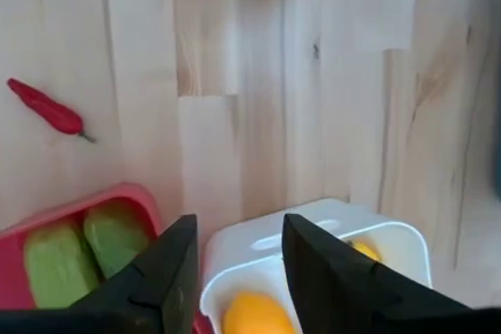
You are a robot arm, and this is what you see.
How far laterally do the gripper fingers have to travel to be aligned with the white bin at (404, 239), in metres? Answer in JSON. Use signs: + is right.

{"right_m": 0.11}

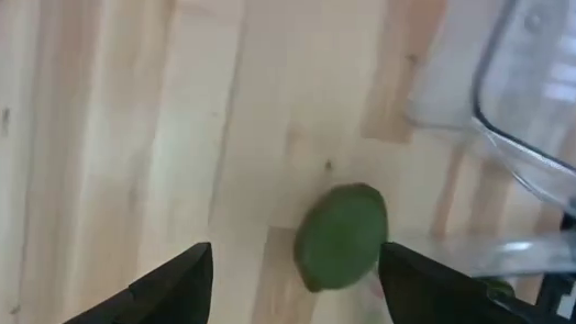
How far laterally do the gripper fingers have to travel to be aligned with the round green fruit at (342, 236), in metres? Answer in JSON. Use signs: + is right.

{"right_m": 0.04}

